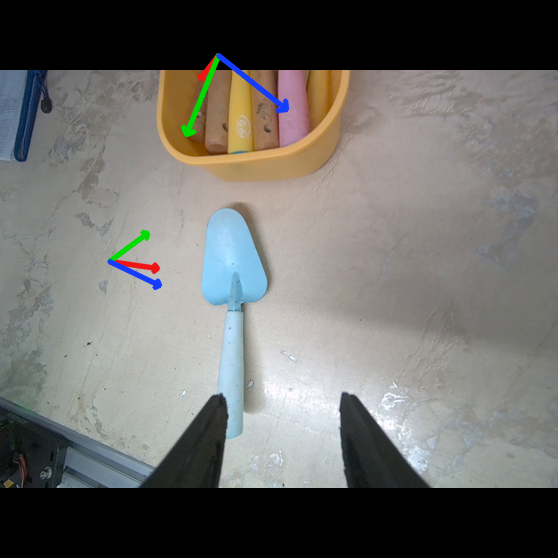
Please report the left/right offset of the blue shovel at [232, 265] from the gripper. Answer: left: 2.1 inches
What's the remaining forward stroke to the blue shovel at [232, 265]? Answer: about 6.4 inches
